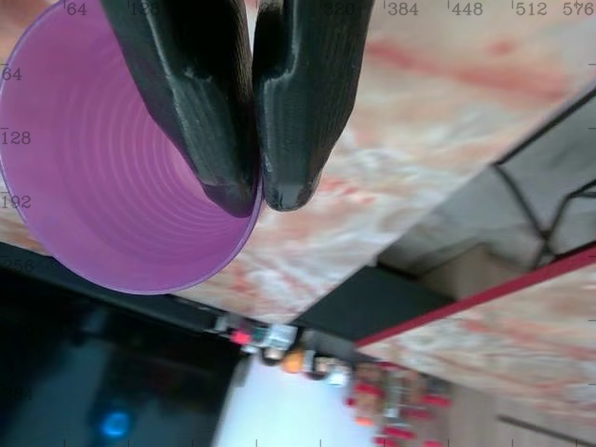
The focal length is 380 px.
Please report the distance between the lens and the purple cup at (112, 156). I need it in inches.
5.1 inches
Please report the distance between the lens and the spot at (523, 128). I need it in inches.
10.4 inches
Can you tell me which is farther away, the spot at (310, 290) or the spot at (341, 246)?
The spot at (310, 290)
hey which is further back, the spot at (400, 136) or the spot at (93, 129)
The spot at (400, 136)
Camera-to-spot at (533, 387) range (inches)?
33.4 inches
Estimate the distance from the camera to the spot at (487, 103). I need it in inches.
10.0 inches
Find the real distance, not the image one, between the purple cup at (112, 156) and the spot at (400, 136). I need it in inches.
8.9 inches
